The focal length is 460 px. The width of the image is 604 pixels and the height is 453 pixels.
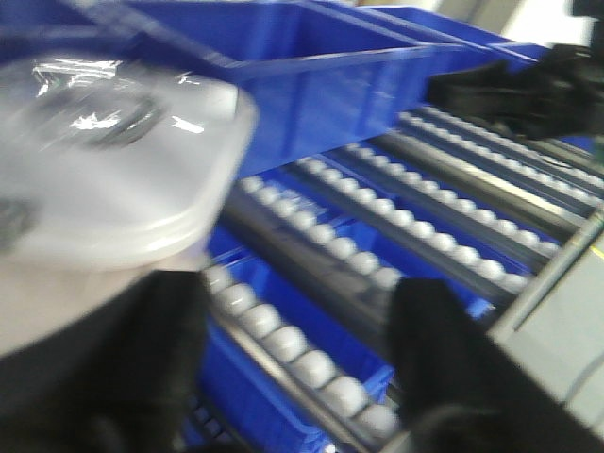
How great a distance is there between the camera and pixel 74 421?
0.069 meters

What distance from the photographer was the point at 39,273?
0.234m

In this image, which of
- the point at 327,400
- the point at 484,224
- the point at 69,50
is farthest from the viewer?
the point at 484,224

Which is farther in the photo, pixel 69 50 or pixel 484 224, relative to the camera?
pixel 484 224

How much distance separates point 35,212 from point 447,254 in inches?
20.91

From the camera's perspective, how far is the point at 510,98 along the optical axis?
0.348m

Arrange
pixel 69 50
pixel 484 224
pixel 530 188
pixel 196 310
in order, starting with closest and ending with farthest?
pixel 196 310
pixel 69 50
pixel 484 224
pixel 530 188

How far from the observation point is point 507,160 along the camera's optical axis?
3.465ft

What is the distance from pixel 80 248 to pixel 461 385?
202 millimetres

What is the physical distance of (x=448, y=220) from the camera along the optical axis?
2.510ft

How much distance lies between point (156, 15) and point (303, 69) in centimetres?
32.7

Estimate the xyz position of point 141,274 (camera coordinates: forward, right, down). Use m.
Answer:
(0.256, -0.082, 0.037)

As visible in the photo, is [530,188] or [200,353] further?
[530,188]

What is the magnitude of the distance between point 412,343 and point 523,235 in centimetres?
71.3

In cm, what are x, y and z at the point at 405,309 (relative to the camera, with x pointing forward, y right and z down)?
(10.7, 2.6, 2.4)

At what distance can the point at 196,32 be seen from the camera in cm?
86.0

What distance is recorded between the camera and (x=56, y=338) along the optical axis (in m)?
0.084

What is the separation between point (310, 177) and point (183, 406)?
2.465 feet

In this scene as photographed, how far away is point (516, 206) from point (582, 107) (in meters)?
0.595

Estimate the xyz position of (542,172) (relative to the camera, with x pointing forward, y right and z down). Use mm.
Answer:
(1043, 559, -75)

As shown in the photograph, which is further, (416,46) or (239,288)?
(416,46)

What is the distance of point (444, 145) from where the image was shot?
1.052 meters

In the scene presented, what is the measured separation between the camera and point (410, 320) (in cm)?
10.3
